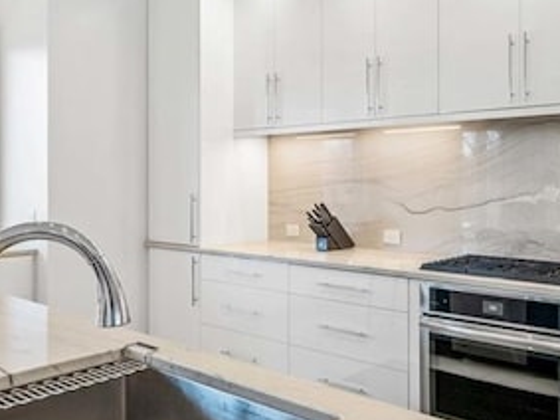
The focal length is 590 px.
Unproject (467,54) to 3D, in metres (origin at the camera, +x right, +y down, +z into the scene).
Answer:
(0.82, -0.68, 2.42)

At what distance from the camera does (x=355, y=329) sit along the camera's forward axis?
8.65 feet

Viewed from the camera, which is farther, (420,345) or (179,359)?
(420,345)

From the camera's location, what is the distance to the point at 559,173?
2454mm

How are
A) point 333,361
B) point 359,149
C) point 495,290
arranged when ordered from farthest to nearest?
point 359,149 > point 333,361 > point 495,290

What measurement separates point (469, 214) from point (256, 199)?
4.73ft

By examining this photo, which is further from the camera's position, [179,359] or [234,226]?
[234,226]

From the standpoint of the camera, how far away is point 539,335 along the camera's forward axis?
1.99 m

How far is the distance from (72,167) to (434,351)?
2.29 m

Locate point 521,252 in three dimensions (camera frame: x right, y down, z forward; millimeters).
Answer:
(1127, 199, 2597)

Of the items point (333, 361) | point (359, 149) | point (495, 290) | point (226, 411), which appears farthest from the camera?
point (359, 149)

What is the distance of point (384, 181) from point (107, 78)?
69.6 inches

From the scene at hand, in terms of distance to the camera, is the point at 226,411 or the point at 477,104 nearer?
the point at 226,411

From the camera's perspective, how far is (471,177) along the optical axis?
2778 millimetres

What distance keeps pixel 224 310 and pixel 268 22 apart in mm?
1635

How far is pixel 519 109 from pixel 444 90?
38 centimetres

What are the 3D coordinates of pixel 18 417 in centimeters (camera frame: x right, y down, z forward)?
(-49, 40, 126)

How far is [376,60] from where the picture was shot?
2.79 meters

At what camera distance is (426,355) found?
234 cm

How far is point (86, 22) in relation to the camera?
11.6 ft

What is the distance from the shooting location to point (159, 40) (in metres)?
3.72

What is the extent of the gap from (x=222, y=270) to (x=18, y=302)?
1.42 meters

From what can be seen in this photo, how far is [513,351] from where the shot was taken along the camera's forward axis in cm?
207
